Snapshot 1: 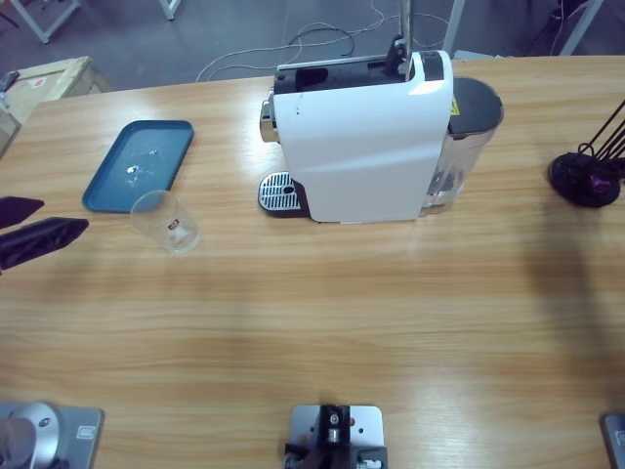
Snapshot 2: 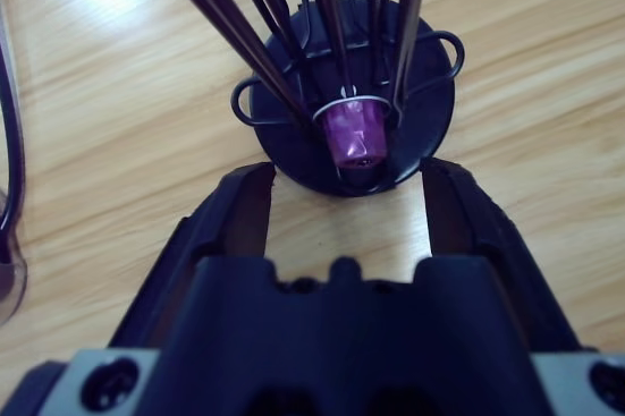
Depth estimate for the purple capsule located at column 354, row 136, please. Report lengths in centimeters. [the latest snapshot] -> roughly 14.1 cm
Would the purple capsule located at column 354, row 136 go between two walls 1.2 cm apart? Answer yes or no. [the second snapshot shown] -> no
